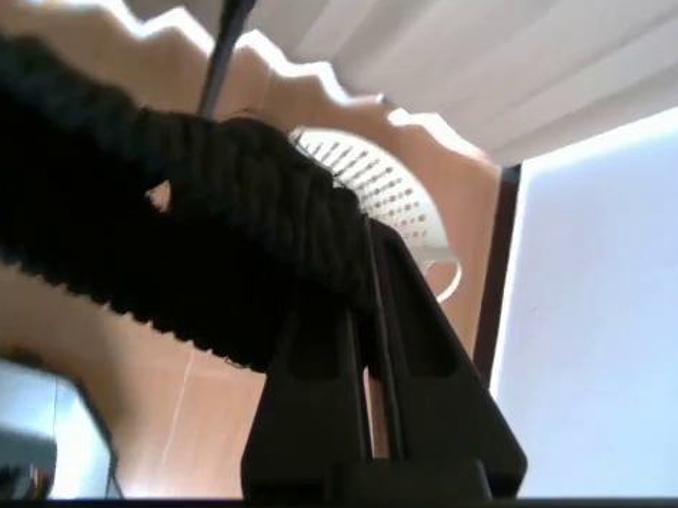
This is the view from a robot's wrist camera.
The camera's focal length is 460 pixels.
point 407,173 z-depth (centimeters) = 106.5
viewer distance to point 351,74 (centimeters) = 126.9
Distance (point 103,29, point 407,173) (centimeters) = 84.5
point 430,74 distance from lens (centimeters) = 118.1
point 615,273 depth estimate (centimeters) = 113.2
camera depth of point 103,29 (centimeters) = 113.8
camera depth of point 200,385 (centimeters) = 113.3
